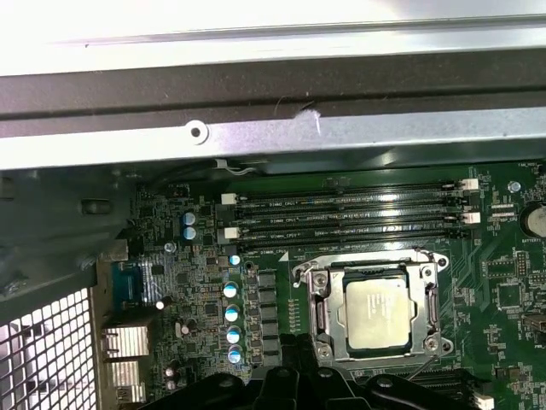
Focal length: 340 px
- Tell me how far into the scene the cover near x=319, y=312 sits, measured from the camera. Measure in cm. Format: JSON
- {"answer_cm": 21.4}
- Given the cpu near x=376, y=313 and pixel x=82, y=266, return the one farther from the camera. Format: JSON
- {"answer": "cpu near x=376, y=313"}
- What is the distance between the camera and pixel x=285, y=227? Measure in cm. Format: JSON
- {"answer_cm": 21.6}
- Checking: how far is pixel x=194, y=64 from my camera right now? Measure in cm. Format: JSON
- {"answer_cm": 6.7}
